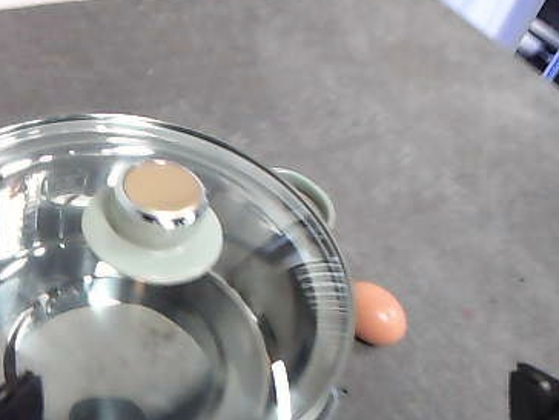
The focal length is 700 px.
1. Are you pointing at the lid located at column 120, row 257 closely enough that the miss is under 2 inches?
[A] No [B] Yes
A
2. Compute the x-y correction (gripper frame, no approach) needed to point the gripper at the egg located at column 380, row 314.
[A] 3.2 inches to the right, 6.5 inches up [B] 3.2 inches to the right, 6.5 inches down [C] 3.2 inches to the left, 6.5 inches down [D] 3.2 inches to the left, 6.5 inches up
B
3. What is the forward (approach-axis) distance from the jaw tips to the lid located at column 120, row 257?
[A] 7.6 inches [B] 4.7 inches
A
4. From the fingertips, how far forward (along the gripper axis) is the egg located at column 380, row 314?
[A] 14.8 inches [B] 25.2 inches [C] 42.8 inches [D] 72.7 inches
A
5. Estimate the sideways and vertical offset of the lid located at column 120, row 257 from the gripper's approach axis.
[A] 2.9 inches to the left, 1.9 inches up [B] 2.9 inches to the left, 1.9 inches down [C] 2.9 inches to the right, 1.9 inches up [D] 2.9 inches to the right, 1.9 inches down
B
